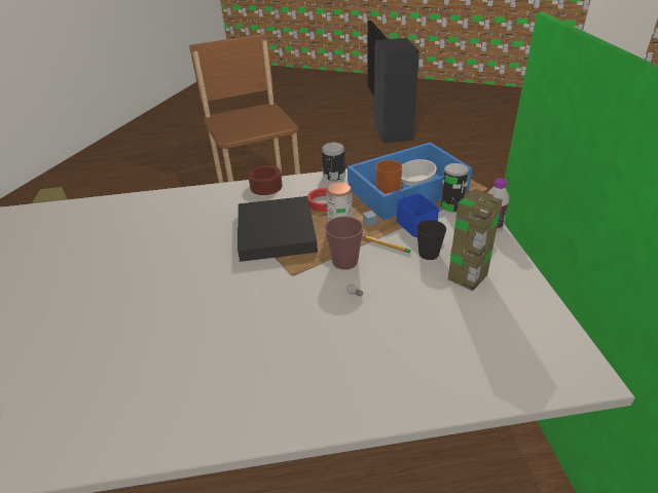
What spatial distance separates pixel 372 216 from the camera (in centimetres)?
134.6

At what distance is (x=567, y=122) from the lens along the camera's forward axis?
1.34m

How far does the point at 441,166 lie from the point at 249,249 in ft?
2.23

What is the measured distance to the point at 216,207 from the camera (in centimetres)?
146.9

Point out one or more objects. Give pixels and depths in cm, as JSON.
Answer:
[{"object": "bin", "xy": [417, 209], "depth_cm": 138.3}, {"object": "can", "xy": [338, 200], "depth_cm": 127.3}, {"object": "box", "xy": [474, 238], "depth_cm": 106.2}]

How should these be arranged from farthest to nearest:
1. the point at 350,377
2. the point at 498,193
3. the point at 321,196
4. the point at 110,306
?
the point at 321,196
the point at 498,193
the point at 110,306
the point at 350,377

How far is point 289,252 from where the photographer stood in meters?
1.26

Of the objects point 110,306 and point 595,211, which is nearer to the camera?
point 110,306

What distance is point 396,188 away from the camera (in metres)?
1.39

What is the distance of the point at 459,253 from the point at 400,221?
268 millimetres

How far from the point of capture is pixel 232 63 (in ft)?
8.94

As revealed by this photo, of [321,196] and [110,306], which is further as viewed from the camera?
[321,196]

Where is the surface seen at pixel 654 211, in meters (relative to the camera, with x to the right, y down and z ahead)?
(0.698, -0.076, 1.070)

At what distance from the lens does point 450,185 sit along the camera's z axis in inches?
52.86

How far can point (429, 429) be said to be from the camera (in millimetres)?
869

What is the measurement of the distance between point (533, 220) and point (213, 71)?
6.257 feet

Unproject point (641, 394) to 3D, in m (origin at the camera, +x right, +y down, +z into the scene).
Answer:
(0.741, 0.353, 1.184)

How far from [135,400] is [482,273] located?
0.78 metres
